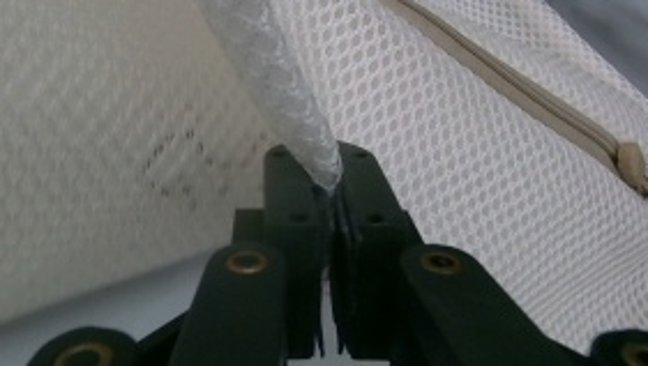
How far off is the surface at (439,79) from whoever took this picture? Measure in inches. 6.7 inches
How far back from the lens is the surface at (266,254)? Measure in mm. 72 millimeters
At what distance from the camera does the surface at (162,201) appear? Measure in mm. 129 millimeters
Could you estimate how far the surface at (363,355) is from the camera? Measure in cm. 8.4 centimeters
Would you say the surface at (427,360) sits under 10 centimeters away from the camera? yes
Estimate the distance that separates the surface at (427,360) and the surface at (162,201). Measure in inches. 3.3 inches
